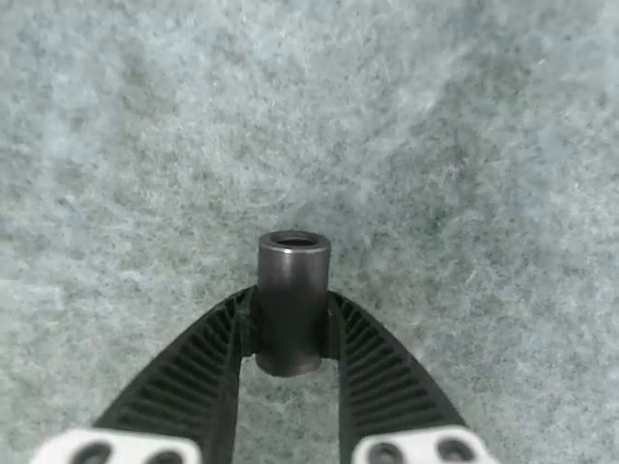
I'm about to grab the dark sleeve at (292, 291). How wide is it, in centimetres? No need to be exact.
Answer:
2 centimetres.
